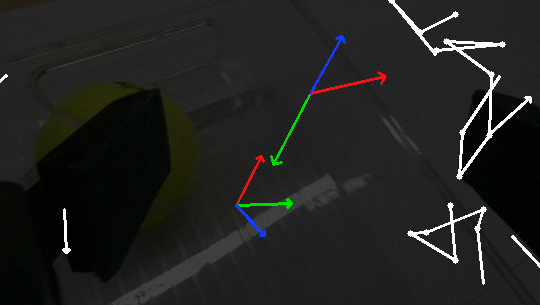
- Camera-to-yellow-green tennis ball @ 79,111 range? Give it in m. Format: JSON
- {"result_m": 0.141}
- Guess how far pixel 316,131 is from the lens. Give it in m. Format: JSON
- {"result_m": 0.218}
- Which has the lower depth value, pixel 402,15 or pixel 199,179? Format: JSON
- {"result": "pixel 199,179"}
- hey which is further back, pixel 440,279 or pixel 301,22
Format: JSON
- {"result": "pixel 301,22"}
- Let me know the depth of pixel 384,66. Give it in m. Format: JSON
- {"result_m": 0.250}
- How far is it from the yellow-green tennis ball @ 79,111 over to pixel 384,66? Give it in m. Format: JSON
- {"result_m": 0.196}
